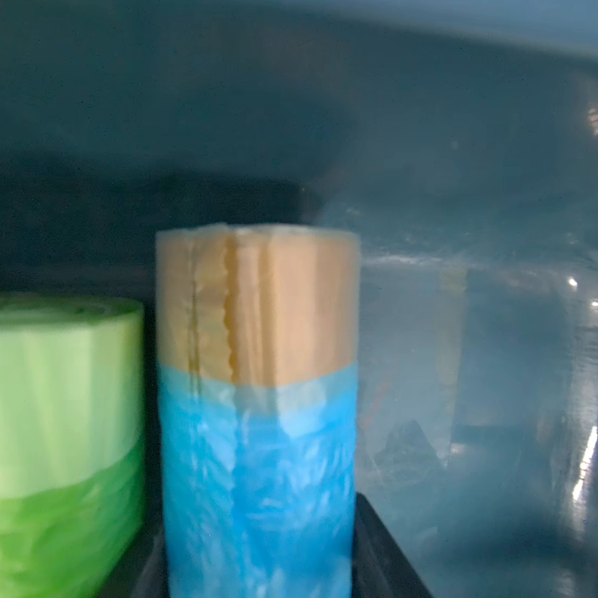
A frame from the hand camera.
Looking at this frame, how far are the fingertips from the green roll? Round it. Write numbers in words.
Six centimetres

